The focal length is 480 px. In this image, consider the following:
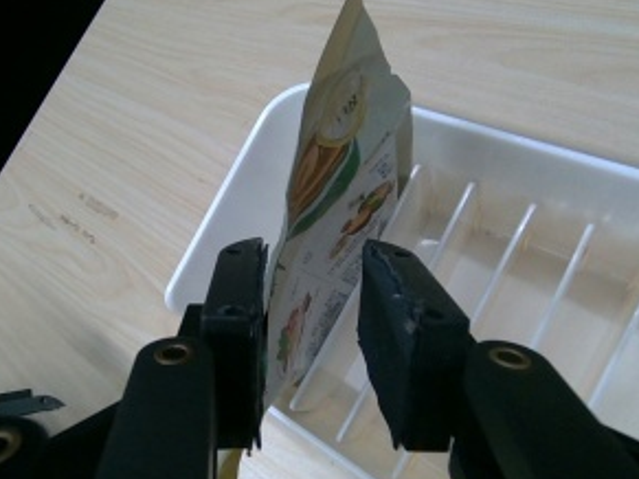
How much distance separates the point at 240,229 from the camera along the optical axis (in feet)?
0.753

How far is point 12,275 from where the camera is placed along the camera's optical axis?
14.94 inches

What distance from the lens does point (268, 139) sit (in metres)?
0.227

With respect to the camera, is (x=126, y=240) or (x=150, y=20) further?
(x=150, y=20)

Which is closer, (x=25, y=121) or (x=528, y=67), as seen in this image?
(x=528, y=67)

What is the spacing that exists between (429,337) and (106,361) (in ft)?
1.020

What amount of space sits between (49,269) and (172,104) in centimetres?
16.8

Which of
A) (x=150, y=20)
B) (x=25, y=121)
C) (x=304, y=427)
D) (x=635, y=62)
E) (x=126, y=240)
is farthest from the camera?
(x=25, y=121)

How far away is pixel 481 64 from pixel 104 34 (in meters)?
0.338

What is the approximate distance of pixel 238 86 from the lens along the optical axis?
13.89 inches

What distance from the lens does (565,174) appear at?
181mm

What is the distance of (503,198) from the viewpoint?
0.714ft

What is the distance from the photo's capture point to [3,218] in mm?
404

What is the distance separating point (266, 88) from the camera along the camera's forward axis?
1.124ft

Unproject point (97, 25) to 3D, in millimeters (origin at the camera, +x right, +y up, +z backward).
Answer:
(-212, 206, -435)

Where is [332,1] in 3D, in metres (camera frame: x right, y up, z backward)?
(0.009, 0.171, -0.345)

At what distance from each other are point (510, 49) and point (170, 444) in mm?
302
